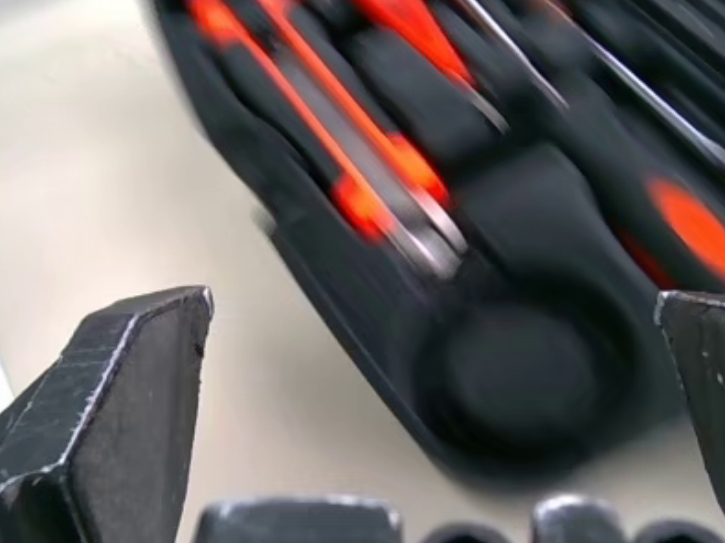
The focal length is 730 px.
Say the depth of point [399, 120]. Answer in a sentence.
Its depth is about 23.0 cm.

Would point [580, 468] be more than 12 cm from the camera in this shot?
Yes

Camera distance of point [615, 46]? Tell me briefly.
23.3 cm from the camera.

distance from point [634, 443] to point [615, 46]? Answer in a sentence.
They're about 13.4 cm apart.

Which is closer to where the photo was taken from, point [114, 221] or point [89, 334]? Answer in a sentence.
Point [89, 334] is nearer.

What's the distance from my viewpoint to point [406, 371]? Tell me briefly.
Depth: 17.9 cm.

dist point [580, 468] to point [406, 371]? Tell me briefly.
About 4.7 cm.

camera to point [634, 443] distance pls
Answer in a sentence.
Point [634, 443] sits about 16.1 cm away.

